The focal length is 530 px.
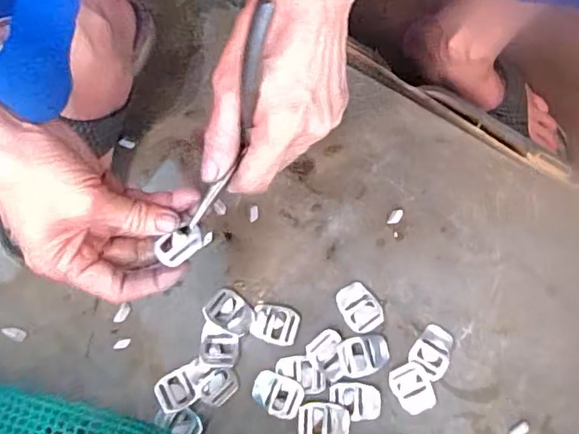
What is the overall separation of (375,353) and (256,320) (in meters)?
0.098

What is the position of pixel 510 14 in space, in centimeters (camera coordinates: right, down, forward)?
(20.2, -18.5, 45.4)

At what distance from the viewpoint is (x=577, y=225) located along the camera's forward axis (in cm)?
42.6

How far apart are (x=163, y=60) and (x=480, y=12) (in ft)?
0.963

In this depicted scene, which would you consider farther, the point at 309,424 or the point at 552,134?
the point at 552,134

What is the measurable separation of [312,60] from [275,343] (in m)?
0.237

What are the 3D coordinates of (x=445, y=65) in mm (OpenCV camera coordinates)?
(158, -153, 510)

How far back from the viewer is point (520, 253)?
418 mm

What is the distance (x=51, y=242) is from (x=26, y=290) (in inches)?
7.09

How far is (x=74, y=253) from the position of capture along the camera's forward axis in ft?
1.020

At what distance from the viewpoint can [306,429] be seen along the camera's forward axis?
409 mm

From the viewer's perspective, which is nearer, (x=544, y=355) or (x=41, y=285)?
(x=544, y=355)

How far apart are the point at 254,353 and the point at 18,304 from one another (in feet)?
0.637

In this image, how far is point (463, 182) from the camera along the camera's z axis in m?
0.431

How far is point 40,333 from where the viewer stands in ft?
1.477

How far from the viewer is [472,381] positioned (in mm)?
406

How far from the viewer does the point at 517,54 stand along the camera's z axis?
1.894ft

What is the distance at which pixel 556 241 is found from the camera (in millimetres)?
422

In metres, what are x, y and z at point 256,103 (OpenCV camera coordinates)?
(-0.016, -0.059, 0.273)

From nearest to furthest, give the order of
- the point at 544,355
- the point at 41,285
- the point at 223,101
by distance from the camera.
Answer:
the point at 223,101 < the point at 544,355 < the point at 41,285

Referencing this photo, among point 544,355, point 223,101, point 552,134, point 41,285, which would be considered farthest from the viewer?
point 552,134

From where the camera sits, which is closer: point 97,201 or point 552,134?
point 97,201

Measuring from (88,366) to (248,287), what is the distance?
0.140 m
